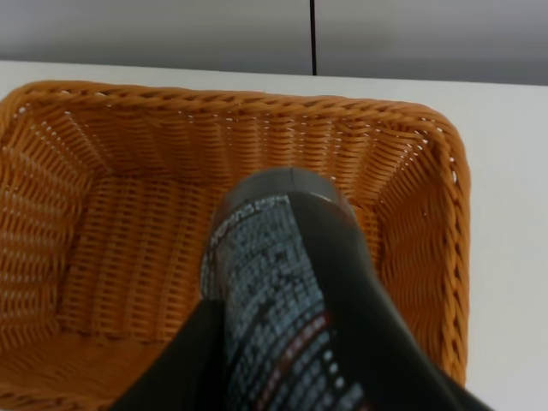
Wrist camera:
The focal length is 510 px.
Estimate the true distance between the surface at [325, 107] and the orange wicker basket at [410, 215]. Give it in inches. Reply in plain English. Straight line: 3.4 inches.
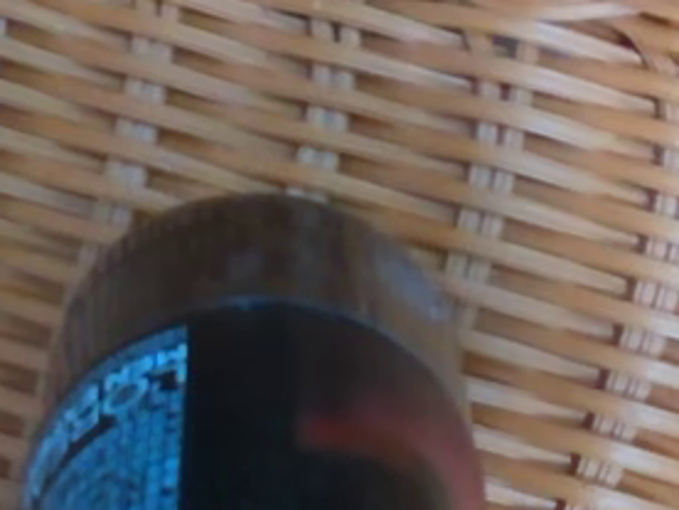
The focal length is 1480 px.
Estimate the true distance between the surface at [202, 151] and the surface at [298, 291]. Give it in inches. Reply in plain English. Straight line: 1.8 inches.
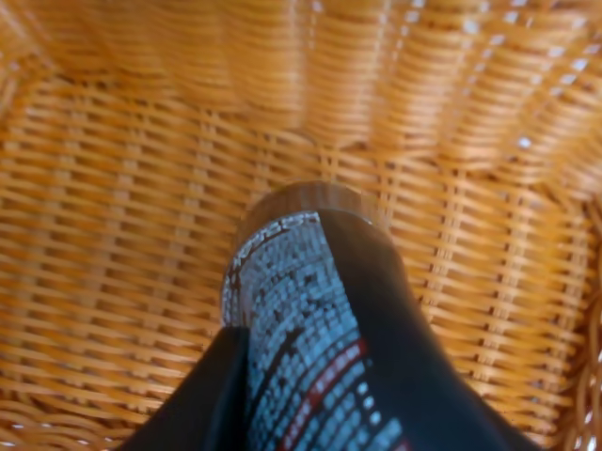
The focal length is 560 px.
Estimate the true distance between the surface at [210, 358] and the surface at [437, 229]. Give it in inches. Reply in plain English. Straight line: 4.9 inches.
